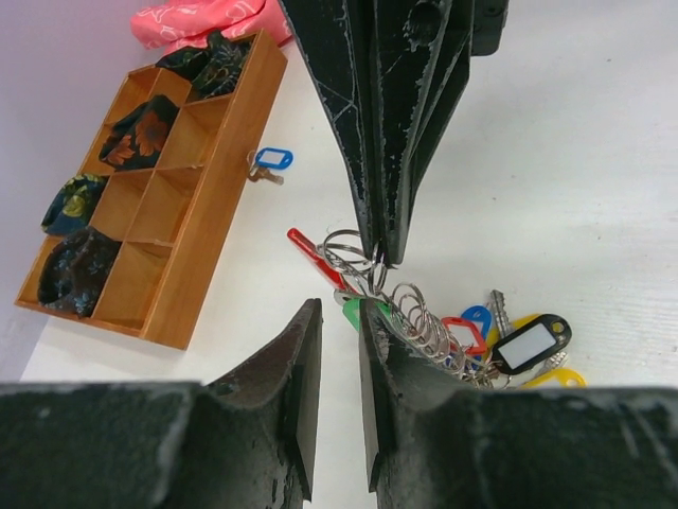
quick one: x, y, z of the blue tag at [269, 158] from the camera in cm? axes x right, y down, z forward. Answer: (-7.8, -9.8, 42.7)
